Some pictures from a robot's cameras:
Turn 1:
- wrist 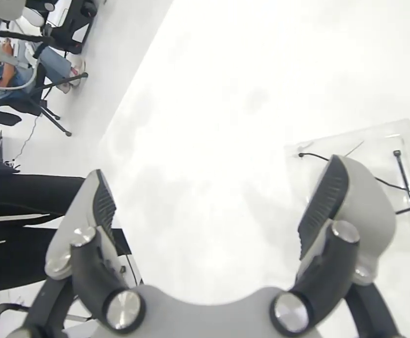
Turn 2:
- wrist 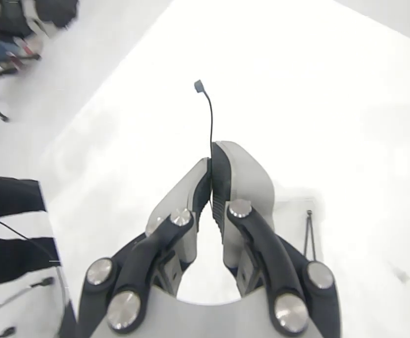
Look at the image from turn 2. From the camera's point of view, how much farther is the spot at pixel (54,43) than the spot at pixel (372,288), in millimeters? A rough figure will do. 1783 mm.
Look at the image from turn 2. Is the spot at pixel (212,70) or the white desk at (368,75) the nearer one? The white desk at (368,75) is in front.
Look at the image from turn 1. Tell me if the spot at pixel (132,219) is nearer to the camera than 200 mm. No.
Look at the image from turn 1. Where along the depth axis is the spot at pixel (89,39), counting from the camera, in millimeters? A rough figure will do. Roughly 2315 mm from the viewpoint.
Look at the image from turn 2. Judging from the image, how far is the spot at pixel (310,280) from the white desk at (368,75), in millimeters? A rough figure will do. Approximately 264 mm.
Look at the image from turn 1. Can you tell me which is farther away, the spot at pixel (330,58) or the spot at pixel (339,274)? That would be the spot at pixel (330,58).
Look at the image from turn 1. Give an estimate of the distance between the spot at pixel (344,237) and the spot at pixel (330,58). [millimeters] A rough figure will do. Best guess: 221 mm.
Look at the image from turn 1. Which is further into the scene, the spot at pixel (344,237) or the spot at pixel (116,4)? Looks like the spot at pixel (116,4).
